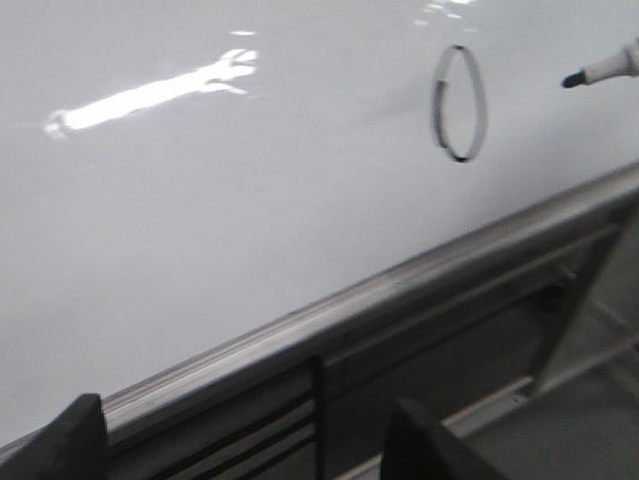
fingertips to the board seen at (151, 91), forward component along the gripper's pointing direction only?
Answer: ~20.7cm
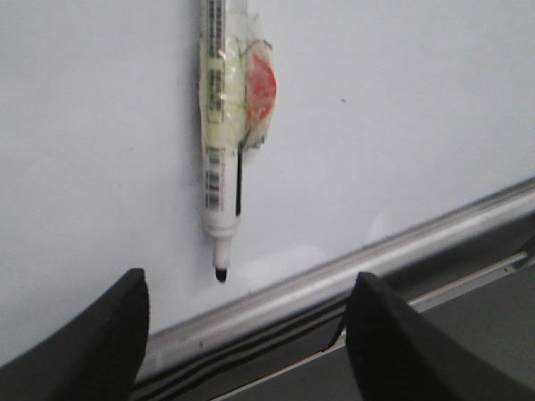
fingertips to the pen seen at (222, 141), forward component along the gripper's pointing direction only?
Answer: ~4.9cm
